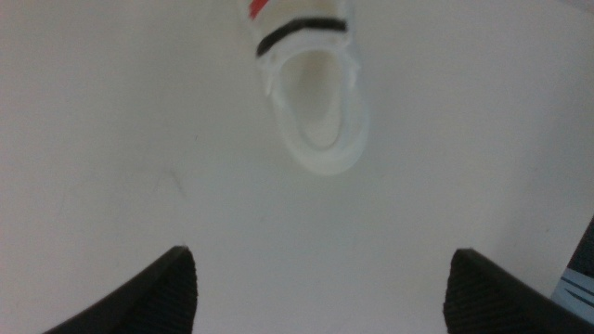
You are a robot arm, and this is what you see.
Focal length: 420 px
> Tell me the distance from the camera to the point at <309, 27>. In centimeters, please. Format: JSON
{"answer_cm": 17.5}
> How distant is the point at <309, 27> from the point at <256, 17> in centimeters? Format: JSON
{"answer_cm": 2.7}
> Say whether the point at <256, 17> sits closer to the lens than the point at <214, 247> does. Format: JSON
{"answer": true}
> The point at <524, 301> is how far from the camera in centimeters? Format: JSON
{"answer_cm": 8.6}
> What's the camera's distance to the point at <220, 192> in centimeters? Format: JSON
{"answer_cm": 23.7}
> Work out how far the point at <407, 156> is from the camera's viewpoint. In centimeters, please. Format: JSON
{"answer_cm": 22.3}
